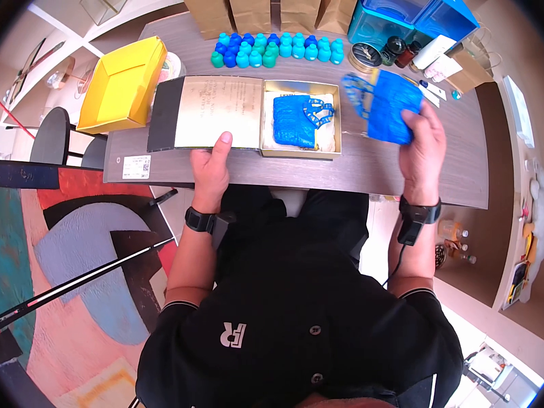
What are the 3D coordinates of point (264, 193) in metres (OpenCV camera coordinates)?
(-0.021, -0.030, 0.602)

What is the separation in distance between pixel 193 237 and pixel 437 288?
2.952 ft

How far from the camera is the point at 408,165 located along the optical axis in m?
0.24

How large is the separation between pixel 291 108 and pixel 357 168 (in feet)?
0.54

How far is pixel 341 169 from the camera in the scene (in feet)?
1.22

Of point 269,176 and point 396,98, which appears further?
point 269,176

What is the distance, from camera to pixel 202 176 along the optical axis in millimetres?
299

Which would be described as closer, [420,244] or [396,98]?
[396,98]

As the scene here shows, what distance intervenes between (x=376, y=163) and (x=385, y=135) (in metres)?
0.14

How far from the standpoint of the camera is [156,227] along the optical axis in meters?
0.90

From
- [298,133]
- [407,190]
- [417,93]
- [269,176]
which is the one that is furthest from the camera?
[269,176]

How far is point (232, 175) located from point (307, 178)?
136 mm

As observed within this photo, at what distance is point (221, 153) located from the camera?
0.927 ft

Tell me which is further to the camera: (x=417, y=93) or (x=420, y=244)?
(x=420, y=244)

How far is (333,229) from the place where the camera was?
0.46 metres

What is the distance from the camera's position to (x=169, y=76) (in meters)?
0.31

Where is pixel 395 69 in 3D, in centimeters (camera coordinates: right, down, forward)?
(29.5, -33.0, 36.3)

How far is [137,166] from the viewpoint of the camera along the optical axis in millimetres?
375

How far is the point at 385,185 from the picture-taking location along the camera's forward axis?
0.36 metres

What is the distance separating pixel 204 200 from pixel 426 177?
32.8 cm

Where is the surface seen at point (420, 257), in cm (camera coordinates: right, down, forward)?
(26.2, 9.2, 29.2)

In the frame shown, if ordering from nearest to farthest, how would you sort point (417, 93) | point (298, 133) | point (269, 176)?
point (417, 93)
point (298, 133)
point (269, 176)

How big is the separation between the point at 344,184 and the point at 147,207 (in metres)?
0.93
